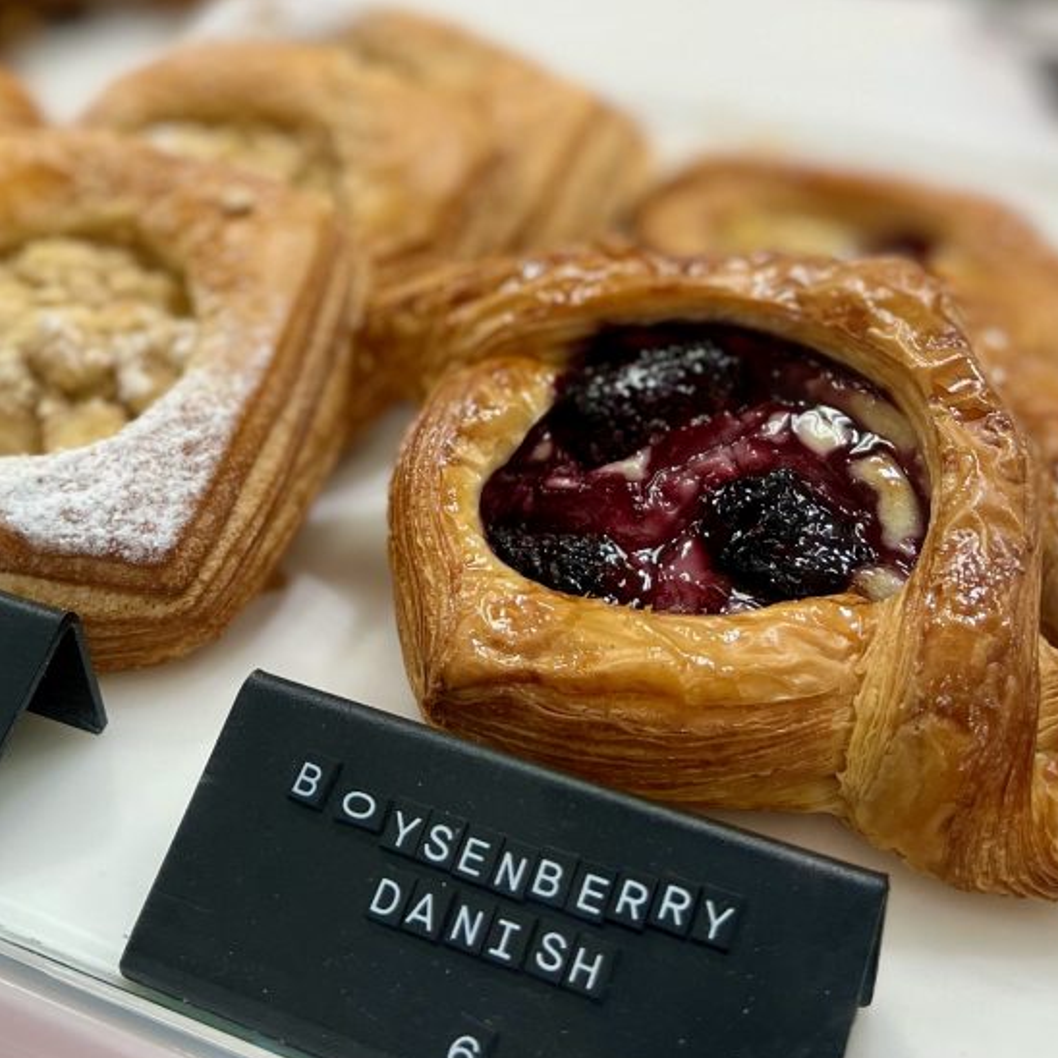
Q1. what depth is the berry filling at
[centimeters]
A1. about 35.7 cm

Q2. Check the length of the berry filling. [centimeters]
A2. about 6.3 cm

